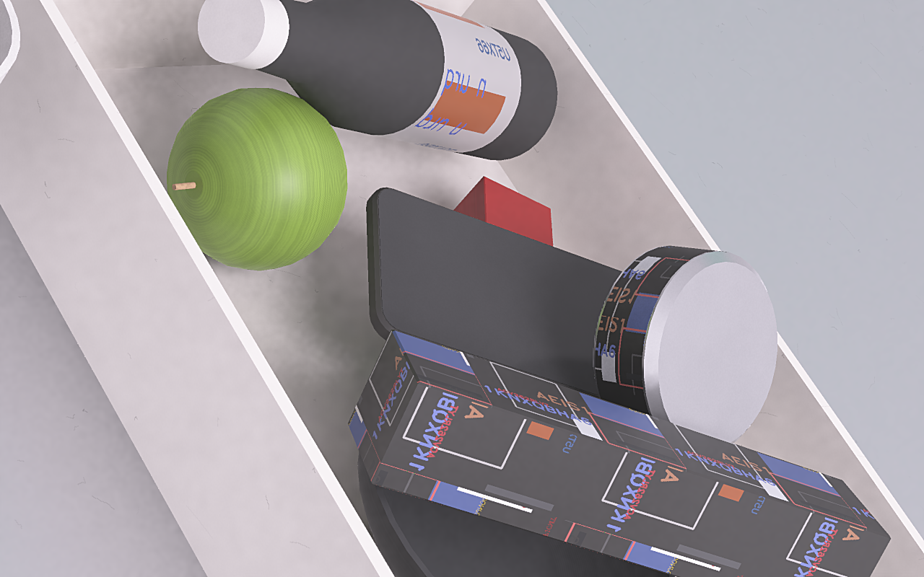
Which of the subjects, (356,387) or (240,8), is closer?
(240,8)

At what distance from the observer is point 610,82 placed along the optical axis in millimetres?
1142

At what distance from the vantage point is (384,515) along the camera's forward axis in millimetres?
761

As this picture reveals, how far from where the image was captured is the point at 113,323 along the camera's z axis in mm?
769

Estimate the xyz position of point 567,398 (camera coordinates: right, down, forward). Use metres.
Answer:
(0.040, 0.042, 0.784)

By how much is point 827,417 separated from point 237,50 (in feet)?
1.046

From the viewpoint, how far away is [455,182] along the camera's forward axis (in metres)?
0.990

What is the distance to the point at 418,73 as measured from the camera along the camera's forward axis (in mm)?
844

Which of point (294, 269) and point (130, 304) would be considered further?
point (294, 269)

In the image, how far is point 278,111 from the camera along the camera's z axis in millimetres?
818

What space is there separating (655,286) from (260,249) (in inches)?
6.24

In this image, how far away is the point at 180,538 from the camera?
29.66 inches

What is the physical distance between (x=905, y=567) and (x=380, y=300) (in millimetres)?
263

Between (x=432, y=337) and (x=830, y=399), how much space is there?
0.317m

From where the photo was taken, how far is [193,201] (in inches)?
32.26

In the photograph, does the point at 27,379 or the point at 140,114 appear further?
the point at 140,114

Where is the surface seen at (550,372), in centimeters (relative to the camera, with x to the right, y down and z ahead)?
(3.7, 3.5, 85.5)
